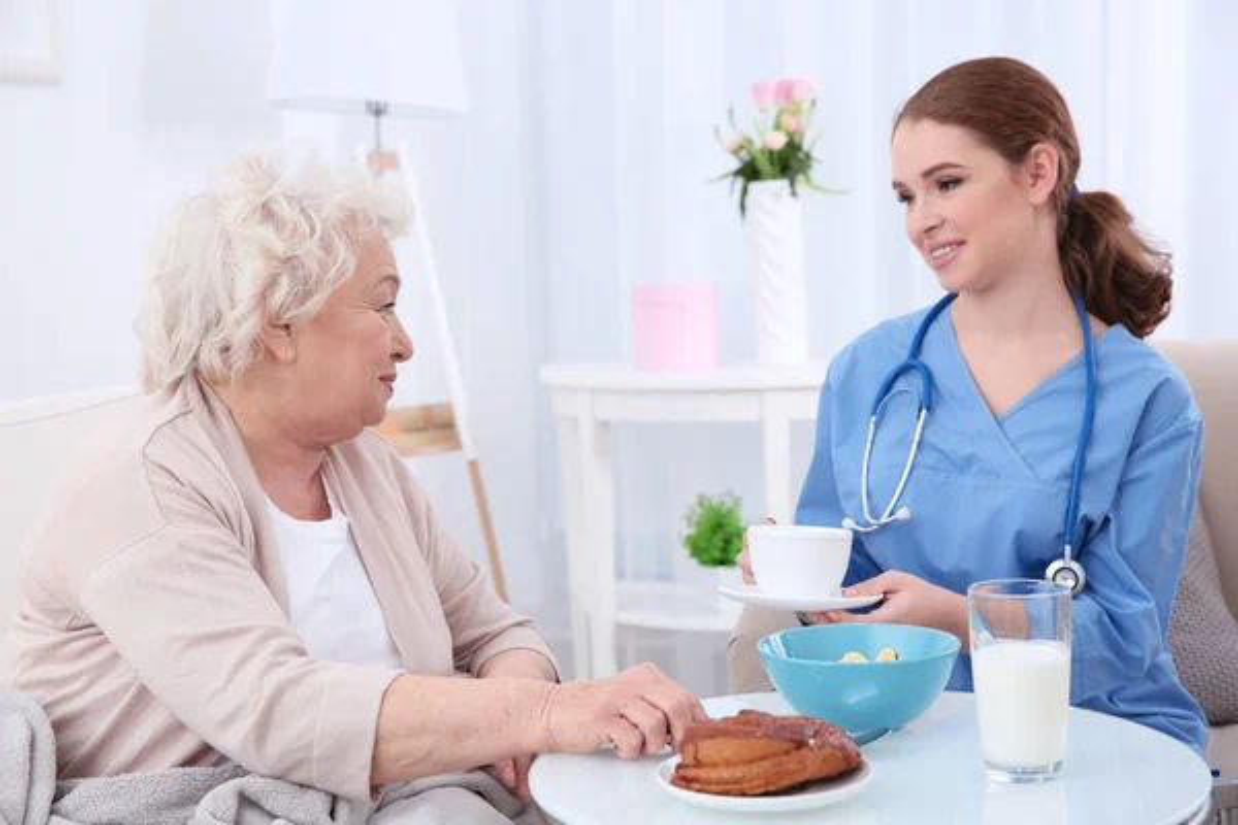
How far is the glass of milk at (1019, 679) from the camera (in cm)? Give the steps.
Endpoints: (1019, 579), (1019, 781)
Physical size ≈ 15.1 cm
Size in the image = 781 − 579 = 202 px
Focal length ≈ 1550 px
Depth = focal length × physical size ÷ size in the image = 1550 × 15.1 ÷ 202 = 115.9 cm
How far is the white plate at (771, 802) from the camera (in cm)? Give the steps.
Endpoints: (655, 776), (871, 779)
Physical size ≈ 15.2 cm
Size in the image = √((871 − 655)² + (779 − 776)²) = 216 px
Depth = focal length × physical size ÷ size in the image = 1550 × 15.2 ÷ 216 = 109.1 cm
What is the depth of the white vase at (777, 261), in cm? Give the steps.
Endpoints: (771, 180), (787, 365)
Physical size ≈ 33.4 cm
Size in the image = √((787 − 771)² + (365 − 180)²) = 186 px
Depth = focal length × physical size ÷ size in the image = 1550 × 33.4 ÷ 186 = 278.3 cm
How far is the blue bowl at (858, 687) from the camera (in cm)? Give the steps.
Endpoints: (759, 655), (959, 655)
Physical size ≈ 16.0 cm
Size in the image = 959 − 759 = 200 px
Depth = focal length × physical size ÷ size in the image = 1550 × 16.0 ÷ 200 = 124.0 cm
